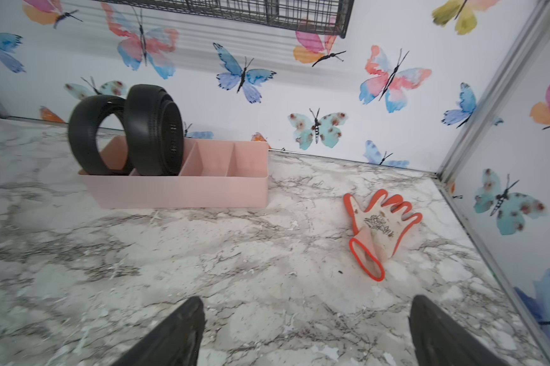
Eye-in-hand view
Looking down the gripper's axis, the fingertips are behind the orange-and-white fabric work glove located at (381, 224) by 260 mm.
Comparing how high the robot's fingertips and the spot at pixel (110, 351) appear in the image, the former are higher.
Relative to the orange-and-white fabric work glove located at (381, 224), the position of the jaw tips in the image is lower.
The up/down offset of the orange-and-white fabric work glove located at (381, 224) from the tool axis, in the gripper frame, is 142 mm down.
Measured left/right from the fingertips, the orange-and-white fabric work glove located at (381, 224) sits 143 mm right.
